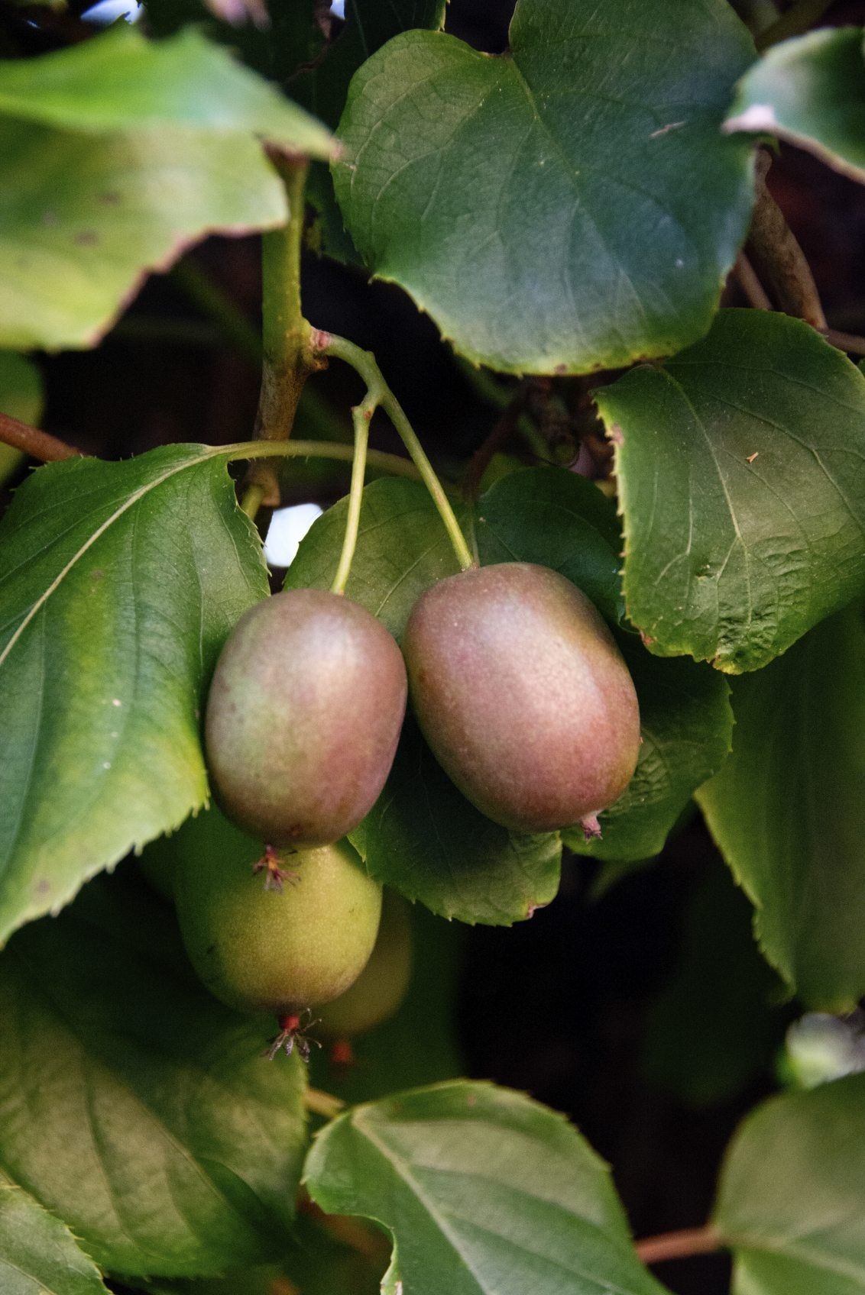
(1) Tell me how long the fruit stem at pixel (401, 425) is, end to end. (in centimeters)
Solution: 3.0
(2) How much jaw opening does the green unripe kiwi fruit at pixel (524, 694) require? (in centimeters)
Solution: 2.1
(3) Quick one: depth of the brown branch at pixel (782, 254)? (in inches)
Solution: 8.7
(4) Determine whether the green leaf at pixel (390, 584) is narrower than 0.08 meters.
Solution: yes
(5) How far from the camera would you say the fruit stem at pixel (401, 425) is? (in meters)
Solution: 0.200
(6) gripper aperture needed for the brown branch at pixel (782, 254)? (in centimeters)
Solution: 0.6
